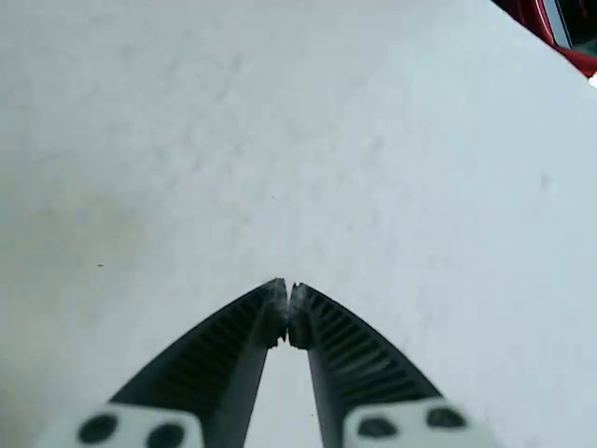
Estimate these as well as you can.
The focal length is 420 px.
How much farther the point at column 15, row 248 is than the point at column 170, row 363 from the camera: 14 cm.
Along the camera's viewing axis, the point at column 201, row 312 is 27 cm out.
Out of the point at column 221, row 348 and the point at column 168, row 330, closest to the camera is the point at column 221, row 348.
Of the point at column 241, row 322 and the point at column 49, row 347, the one nearer the lens is the point at column 241, row 322.
